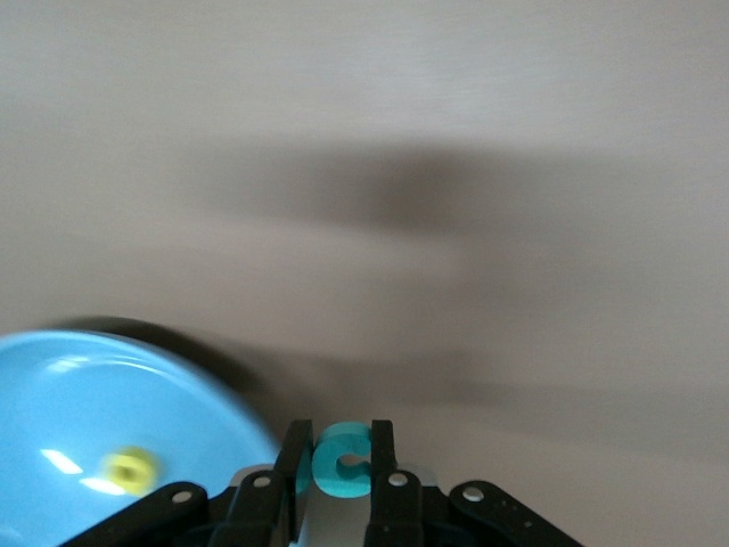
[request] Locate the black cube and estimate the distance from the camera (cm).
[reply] no black cube in view
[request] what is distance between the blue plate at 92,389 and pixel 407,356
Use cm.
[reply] 16.4 centimeters
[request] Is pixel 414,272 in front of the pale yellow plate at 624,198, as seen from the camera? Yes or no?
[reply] not visible
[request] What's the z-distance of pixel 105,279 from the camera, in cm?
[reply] 21.4 centimeters
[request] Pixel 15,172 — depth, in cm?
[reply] 20.2 centimeters
